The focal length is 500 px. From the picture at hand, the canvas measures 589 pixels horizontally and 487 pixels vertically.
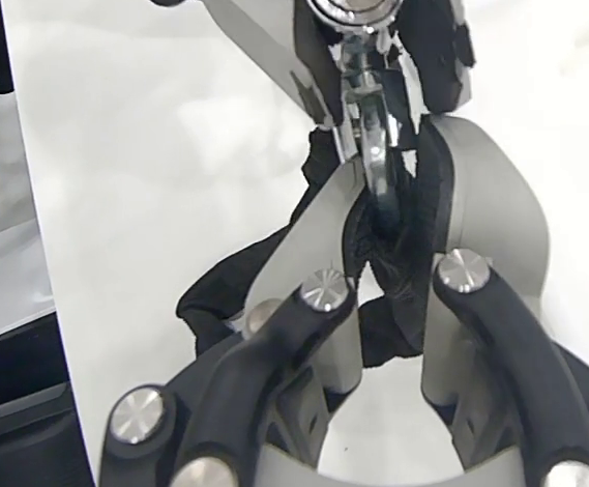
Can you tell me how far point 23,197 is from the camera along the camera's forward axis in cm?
111.3

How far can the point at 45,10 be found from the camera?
419 millimetres

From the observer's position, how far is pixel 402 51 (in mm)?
111

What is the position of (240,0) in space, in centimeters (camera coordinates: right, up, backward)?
(-1.2, 4.8, -9.6)

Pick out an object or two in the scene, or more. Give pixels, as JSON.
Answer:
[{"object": "black cable", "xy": [226, 282]}]

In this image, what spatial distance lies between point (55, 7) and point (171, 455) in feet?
1.445

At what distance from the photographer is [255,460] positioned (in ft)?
0.233

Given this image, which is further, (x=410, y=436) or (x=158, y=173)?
(x=158, y=173)

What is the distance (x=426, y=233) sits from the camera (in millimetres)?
104

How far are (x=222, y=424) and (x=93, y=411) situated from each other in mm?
300

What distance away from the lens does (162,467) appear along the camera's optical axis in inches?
3.01

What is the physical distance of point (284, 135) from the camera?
0.331 meters

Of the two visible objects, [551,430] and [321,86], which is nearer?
[551,430]

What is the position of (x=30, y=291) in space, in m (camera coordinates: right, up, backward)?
(-0.295, -0.050, -0.645)

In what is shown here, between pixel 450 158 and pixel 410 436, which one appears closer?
pixel 450 158

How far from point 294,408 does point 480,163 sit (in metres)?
0.058

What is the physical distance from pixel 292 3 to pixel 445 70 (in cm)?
3.7

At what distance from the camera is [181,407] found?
8.3 centimetres
